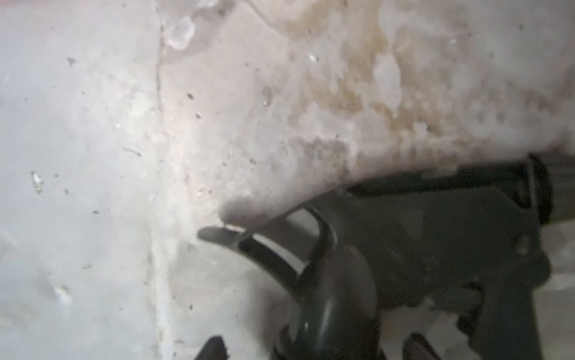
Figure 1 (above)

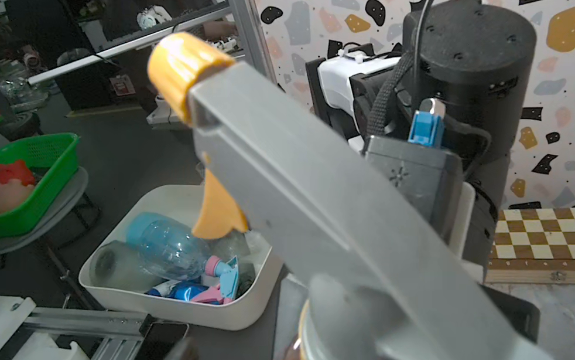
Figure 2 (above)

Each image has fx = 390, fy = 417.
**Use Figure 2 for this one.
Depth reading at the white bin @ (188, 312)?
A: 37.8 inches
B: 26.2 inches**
B: 26.2 inches

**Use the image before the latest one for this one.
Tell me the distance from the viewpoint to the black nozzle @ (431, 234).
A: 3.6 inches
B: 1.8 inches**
A: 3.6 inches

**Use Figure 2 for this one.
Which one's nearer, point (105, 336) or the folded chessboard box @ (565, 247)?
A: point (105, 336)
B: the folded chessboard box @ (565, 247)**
B: the folded chessboard box @ (565, 247)

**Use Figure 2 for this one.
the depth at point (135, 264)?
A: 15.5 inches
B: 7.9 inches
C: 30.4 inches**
C: 30.4 inches

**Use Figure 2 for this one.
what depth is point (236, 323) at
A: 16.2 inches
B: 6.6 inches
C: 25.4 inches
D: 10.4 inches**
C: 25.4 inches

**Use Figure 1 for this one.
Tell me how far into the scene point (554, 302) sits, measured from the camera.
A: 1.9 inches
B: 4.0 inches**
B: 4.0 inches

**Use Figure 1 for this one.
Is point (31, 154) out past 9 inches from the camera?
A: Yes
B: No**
B: No

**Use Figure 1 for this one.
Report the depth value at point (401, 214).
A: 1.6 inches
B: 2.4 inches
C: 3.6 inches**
C: 3.6 inches

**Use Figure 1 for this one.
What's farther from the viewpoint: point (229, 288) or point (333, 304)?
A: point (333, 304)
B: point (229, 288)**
B: point (229, 288)

